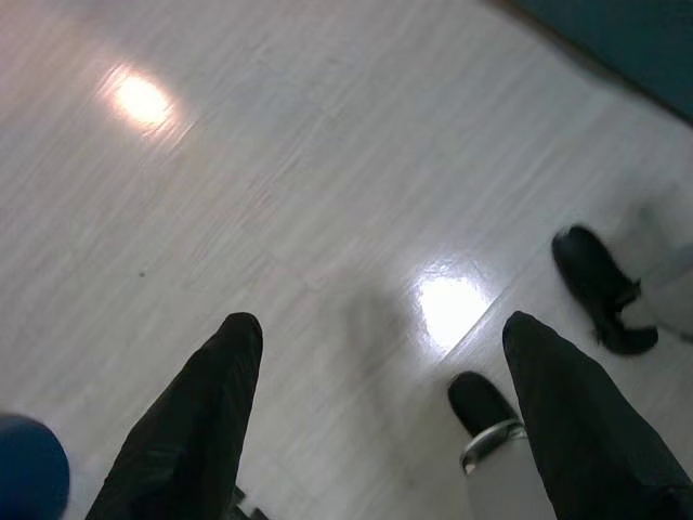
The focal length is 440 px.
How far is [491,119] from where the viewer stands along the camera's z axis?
26.82 inches

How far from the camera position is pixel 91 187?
748mm

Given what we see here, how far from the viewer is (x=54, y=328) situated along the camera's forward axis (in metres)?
0.726

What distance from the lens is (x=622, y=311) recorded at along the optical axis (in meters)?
0.577

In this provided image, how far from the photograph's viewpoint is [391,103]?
0.712 m

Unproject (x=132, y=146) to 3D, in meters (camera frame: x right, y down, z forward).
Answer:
(-0.369, -0.193, 0.748)

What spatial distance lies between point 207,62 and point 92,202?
30.5 centimetres

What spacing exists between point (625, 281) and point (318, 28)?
0.612 metres

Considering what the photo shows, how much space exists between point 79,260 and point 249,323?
76.4 cm

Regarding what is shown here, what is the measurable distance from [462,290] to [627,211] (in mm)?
257

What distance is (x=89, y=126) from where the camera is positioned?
761mm

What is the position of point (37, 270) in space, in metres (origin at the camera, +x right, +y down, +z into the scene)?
(-0.526, 0.015, 0.741)

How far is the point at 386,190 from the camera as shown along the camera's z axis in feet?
2.267

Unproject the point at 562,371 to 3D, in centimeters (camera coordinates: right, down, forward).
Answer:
(3.8, 2.0, 8.0)

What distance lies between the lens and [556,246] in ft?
2.067

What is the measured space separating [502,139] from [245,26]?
0.468 metres

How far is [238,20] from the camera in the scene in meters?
0.751

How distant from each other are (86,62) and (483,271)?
76.5 centimetres
